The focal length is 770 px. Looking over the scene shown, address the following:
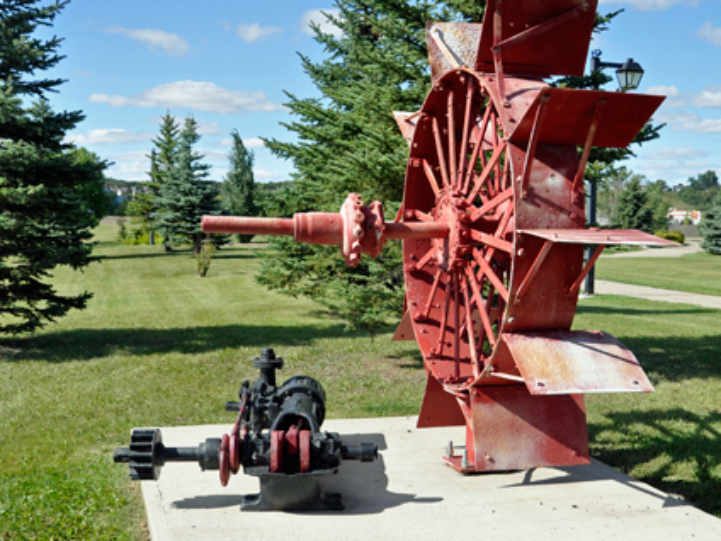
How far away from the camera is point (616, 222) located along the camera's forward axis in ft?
162

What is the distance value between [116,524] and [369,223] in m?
2.94

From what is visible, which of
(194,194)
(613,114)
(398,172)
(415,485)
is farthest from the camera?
(194,194)

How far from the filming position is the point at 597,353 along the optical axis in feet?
17.0

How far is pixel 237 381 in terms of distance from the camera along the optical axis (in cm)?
1126

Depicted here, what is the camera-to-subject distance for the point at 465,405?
20.7 feet

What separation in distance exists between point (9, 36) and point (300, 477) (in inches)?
424

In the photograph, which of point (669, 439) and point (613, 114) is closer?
point (613, 114)

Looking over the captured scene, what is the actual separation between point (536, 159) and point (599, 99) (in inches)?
23.0

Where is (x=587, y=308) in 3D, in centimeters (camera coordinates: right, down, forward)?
(554, 94, 1855)

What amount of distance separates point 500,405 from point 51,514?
3.52m

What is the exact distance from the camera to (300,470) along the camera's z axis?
5.47 metres

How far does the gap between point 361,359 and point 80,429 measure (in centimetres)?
496

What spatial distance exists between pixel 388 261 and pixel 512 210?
5489mm

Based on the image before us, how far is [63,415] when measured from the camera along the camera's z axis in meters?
9.43

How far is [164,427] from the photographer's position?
8211 millimetres

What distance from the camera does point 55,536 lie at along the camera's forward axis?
5.69 metres

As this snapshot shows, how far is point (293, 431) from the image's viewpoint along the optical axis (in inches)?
216

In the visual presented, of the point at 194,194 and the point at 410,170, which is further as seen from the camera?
the point at 194,194

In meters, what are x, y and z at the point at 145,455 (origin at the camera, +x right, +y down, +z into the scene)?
(-1.53, 1.32, 5.67)

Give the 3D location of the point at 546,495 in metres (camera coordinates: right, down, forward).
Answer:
(1.46, 1.77, 6.02)

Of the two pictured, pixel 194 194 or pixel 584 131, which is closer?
pixel 584 131

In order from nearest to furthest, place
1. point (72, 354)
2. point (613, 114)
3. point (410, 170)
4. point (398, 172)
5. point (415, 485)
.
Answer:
point (613, 114), point (415, 485), point (410, 170), point (398, 172), point (72, 354)
